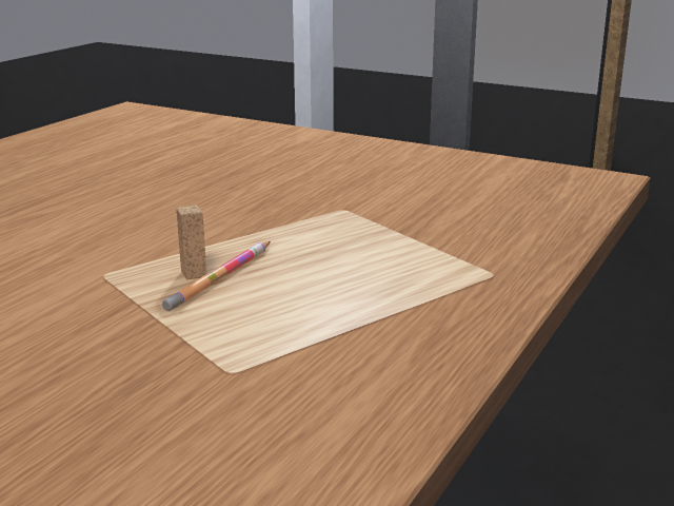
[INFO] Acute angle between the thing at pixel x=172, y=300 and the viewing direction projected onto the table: 29°
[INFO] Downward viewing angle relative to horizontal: 23°
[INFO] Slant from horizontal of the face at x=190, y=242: 90°
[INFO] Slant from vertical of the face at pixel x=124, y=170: 90°
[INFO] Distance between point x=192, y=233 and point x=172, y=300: 6.6 cm
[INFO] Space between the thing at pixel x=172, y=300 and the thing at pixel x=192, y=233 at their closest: 0.6 cm
